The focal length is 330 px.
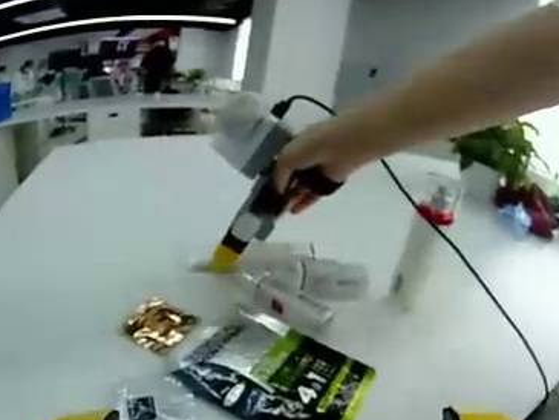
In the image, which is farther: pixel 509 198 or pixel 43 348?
pixel 509 198

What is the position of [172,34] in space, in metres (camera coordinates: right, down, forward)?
(-1.851, -3.258, 5.028)

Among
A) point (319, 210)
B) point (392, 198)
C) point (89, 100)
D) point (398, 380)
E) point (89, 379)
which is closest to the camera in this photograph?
point (89, 379)

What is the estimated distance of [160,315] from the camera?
0.994ft

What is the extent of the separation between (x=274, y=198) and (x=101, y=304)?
218 mm

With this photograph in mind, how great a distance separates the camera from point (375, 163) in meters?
1.122

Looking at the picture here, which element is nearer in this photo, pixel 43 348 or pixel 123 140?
pixel 43 348

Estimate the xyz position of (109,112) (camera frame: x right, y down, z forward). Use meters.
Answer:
(-1.186, -0.749, 2.028)

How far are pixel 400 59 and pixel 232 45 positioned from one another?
145.57 inches

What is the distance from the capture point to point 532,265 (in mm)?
575

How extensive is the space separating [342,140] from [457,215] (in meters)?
0.625

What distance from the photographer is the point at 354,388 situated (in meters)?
0.247

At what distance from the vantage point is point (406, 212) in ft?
2.295

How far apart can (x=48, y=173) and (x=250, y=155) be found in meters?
0.668

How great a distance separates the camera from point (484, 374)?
0.272 metres

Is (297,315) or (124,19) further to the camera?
(124,19)

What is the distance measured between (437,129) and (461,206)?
0.733 meters

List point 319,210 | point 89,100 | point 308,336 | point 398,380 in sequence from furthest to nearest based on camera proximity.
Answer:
point 89,100
point 319,210
point 308,336
point 398,380

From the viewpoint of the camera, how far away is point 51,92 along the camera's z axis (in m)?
4.005

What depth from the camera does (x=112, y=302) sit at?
30.7 cm

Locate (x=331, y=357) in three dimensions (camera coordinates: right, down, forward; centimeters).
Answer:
(5.0, 13.6, 27.7)

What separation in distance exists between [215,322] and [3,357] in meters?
0.229

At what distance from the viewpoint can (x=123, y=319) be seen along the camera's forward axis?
28.7cm
